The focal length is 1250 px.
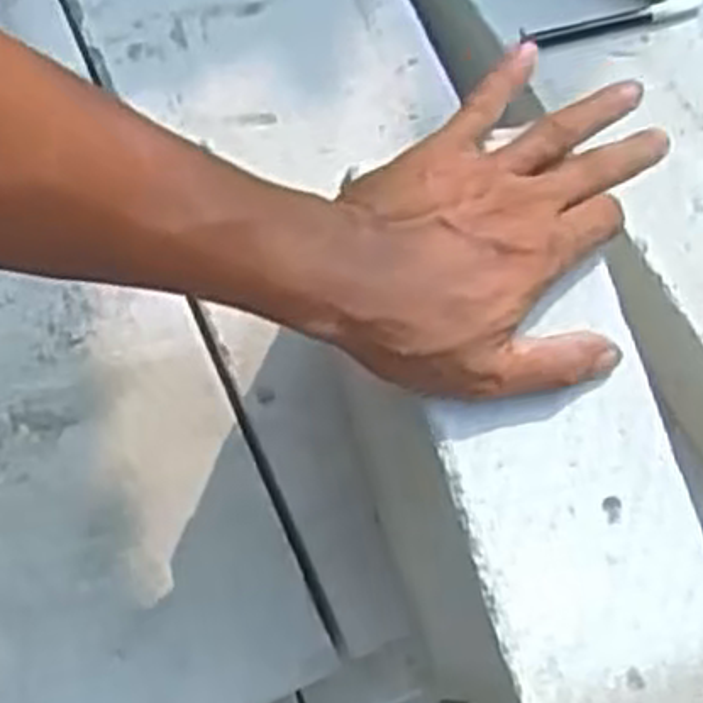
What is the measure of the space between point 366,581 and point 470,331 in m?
0.255

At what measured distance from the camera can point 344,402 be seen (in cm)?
72.2

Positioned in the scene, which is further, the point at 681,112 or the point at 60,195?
the point at 681,112

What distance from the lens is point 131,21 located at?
2.489 ft

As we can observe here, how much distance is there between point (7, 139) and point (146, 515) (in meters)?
0.360

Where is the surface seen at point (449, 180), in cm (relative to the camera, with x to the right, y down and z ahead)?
(4.0, -7.1, 51.7)

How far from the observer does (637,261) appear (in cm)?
75.7

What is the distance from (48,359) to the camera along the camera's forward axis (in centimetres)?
71.8

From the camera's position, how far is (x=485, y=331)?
0.502 m

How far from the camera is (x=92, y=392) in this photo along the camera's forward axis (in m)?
0.713

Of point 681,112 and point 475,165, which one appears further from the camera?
point 681,112

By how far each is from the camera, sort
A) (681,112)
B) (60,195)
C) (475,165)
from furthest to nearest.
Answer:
(681,112) → (475,165) → (60,195)

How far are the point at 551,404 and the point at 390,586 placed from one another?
8.45 inches

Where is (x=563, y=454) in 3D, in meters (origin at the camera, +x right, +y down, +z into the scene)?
(0.089, 0.043, 0.533)

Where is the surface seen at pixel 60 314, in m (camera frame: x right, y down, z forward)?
(-0.169, -0.022, 0.723)

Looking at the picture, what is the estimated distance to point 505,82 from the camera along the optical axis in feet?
1.794

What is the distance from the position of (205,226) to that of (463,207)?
0.405ft

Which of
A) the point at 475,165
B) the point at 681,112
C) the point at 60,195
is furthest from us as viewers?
the point at 681,112

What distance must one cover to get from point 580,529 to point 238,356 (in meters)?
0.265

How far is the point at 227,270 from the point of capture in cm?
45.2

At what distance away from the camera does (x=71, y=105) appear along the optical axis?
0.397 meters

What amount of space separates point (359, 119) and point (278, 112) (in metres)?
0.050
